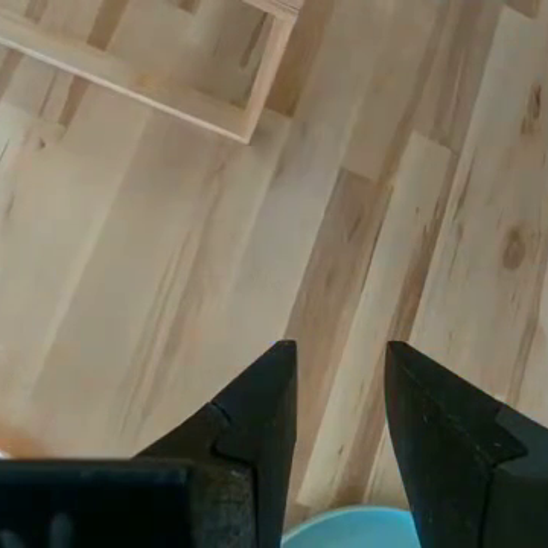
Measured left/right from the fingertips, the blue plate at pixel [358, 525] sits 2.6 cm to the right.
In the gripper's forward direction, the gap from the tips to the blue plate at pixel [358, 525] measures 15.1 cm.
